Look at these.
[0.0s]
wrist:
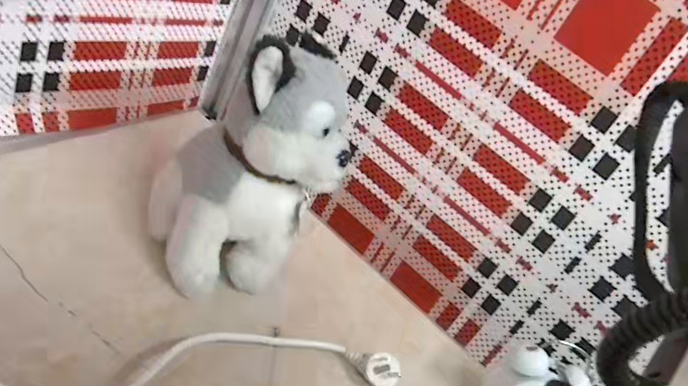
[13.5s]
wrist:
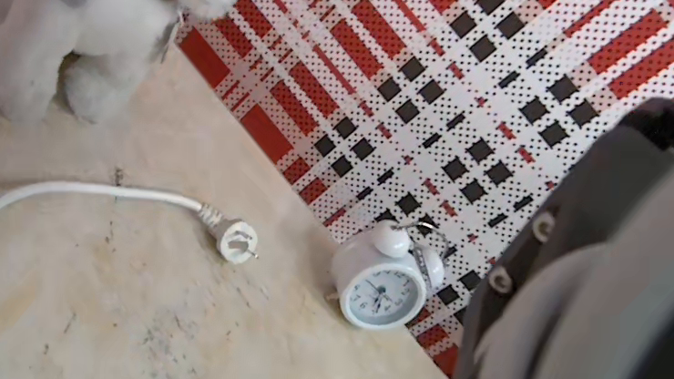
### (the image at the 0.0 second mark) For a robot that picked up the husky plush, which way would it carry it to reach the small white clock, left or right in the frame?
right

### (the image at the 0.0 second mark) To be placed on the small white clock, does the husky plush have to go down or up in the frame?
down

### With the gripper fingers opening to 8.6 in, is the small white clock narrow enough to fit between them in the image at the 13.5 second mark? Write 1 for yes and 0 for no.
1

